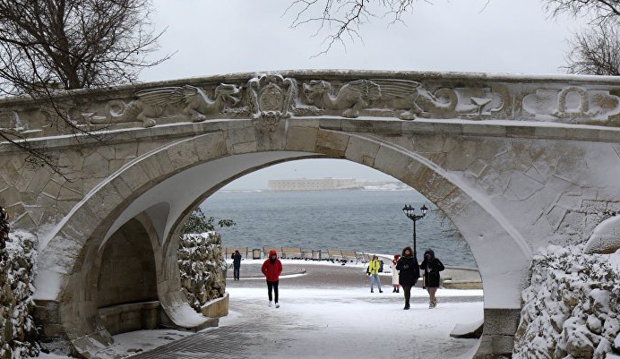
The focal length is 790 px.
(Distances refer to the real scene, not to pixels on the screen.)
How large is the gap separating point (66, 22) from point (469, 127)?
33.4 ft

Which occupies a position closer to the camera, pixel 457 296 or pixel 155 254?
pixel 155 254

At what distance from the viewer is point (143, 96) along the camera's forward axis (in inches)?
394

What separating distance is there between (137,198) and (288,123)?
7.93 ft

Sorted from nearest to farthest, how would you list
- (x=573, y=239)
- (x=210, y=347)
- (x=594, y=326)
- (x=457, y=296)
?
(x=594, y=326) < (x=573, y=239) < (x=210, y=347) < (x=457, y=296)

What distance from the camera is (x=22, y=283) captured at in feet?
31.1

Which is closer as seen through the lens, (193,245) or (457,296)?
(193,245)

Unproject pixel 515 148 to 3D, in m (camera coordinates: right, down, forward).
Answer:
(2.34, -0.36, 9.06)

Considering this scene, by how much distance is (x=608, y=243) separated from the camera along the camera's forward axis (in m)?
8.43

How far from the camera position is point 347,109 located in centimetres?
954

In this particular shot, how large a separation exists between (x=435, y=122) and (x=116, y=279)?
19.8ft

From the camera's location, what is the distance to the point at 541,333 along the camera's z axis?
735 cm

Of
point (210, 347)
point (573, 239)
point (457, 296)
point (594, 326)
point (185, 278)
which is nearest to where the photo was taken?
point (594, 326)

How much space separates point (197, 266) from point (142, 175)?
15.9 ft

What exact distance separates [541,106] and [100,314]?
22.7 feet

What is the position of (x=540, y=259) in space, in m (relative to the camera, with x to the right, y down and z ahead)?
(2.46, 0.85, 8.48)

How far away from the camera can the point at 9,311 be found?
8758 mm

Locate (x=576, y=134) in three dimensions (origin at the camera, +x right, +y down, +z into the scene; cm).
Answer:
(297, -50, 889)

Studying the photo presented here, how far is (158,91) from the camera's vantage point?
10001mm

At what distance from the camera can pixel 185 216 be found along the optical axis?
1319 cm

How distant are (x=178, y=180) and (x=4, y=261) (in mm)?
3384

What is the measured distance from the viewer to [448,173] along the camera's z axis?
9.16m

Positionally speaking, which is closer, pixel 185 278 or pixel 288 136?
pixel 288 136
